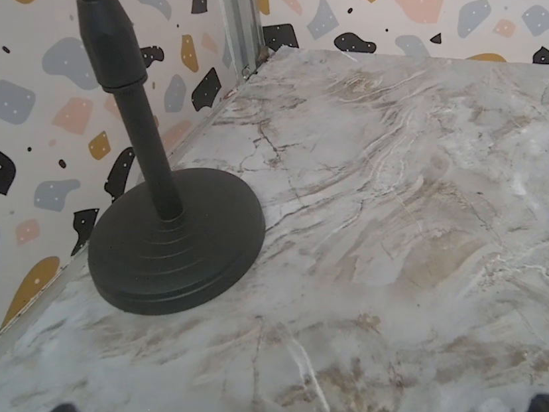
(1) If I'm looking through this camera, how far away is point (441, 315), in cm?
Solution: Somewhere near 23.7 cm.
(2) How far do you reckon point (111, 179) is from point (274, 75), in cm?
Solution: Close to 18.9 cm.
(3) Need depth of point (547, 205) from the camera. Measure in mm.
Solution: Approximately 281 mm.
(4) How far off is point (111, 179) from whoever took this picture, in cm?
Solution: The camera is 40.8 cm from point (111, 179).
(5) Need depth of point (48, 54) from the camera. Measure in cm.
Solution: It's about 33.5 cm away.
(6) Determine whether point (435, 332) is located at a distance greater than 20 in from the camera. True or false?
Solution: false
